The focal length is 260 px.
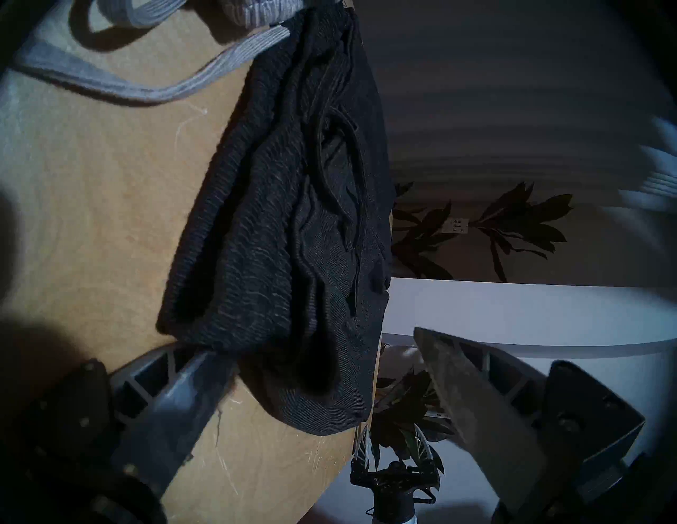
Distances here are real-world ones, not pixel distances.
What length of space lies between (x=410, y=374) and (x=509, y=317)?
42.6 cm

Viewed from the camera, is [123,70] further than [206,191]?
No

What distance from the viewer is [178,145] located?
0.086 meters

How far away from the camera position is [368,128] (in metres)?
0.306

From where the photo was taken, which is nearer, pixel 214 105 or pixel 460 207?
pixel 214 105

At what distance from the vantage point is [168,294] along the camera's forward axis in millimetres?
86

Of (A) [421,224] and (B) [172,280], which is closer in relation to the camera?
(B) [172,280]

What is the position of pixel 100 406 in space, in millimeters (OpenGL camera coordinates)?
(-52, -32, -45)

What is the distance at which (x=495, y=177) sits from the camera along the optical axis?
1213 mm

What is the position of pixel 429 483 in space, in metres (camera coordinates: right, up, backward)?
(0.160, -0.369, -0.362)

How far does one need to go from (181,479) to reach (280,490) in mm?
118

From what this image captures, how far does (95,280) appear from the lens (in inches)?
2.44

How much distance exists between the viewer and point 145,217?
7.7cm

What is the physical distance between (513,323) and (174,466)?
973 millimetres

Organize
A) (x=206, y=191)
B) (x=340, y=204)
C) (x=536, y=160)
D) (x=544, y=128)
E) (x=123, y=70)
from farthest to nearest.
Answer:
(x=536, y=160) → (x=544, y=128) → (x=340, y=204) → (x=206, y=191) → (x=123, y=70)

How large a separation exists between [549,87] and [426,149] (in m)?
0.550

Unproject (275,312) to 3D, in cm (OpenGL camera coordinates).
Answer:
(-2.4, -2.2, -10.7)

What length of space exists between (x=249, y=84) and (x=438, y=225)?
1.241 meters

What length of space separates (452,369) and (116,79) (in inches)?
5.37

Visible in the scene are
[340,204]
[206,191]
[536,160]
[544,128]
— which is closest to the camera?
[206,191]

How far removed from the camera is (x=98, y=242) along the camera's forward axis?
62mm

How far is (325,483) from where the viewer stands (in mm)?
270

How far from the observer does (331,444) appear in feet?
0.944
